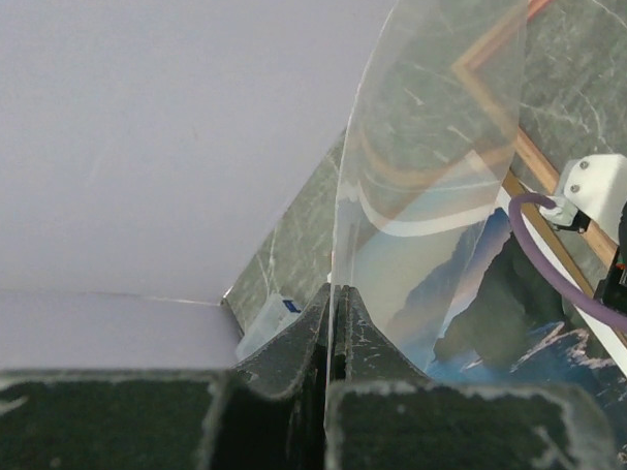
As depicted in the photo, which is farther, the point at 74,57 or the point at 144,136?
the point at 144,136

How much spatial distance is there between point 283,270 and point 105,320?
28.3cm

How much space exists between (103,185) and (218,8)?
0.899ft

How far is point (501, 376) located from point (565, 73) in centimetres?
37.1

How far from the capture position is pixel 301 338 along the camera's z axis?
96 millimetres

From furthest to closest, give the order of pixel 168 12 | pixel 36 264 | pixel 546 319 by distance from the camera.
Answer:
pixel 36 264 → pixel 168 12 → pixel 546 319

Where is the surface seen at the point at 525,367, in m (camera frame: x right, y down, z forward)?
(0.241, 0.151, 0.483)

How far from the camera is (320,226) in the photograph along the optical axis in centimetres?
74.3

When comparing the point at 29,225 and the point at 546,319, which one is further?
the point at 29,225

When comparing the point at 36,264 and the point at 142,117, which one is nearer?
the point at 142,117

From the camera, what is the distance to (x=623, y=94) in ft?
1.52

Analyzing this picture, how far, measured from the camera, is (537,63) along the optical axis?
0.54m

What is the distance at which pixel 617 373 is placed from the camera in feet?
1.38

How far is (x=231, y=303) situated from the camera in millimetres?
867

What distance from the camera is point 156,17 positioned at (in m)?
0.51

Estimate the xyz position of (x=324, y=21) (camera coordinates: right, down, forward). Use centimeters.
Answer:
(1.7, -28.8, 60.3)

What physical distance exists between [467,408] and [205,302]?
2.895 feet

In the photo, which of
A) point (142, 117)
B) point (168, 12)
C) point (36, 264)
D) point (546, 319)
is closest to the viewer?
point (546, 319)

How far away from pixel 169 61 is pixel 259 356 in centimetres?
54.1

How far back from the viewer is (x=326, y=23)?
0.61 m

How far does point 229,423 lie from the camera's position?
3.5 cm

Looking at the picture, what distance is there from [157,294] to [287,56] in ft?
1.53

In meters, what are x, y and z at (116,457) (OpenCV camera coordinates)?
(-0.013, 0.015, 0.031)
